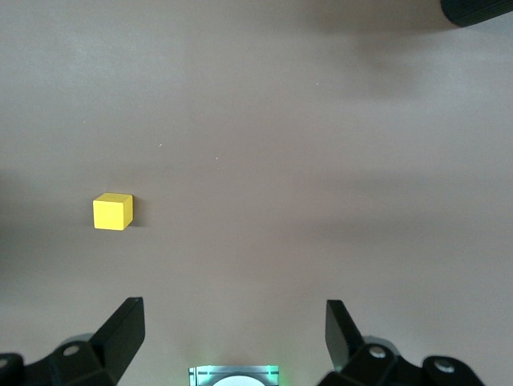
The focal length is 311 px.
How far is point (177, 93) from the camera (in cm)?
50.8
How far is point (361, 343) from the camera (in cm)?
11.5
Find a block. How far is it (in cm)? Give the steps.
Location: (112, 211)
Opposite edges: (113, 193), (113, 230)
Apparent size = 230 - 193 = 37 px
Physical size ≈ 6.5 cm
Distance = focal length · physical size / apparent size = 311 · 6.5 / 37 = 54.6 cm
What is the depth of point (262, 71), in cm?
50.3
